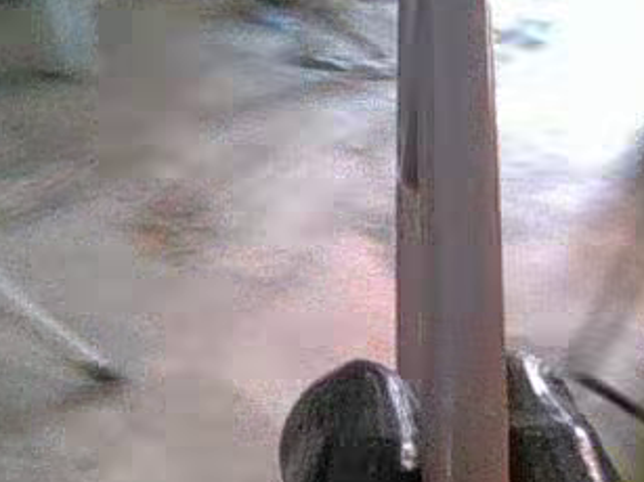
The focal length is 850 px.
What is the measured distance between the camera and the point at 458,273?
76 millimetres

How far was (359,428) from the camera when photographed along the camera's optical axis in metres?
0.073

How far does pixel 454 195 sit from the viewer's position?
81 millimetres

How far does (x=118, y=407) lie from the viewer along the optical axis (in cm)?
107.2

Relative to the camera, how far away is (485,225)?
0.260 ft

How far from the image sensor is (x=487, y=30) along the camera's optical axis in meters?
0.092

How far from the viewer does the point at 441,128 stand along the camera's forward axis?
8.5 centimetres

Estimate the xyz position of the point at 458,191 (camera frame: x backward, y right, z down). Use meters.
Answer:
(-0.081, 0.013, -0.005)

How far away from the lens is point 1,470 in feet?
3.212

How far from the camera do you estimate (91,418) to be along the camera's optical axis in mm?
1052
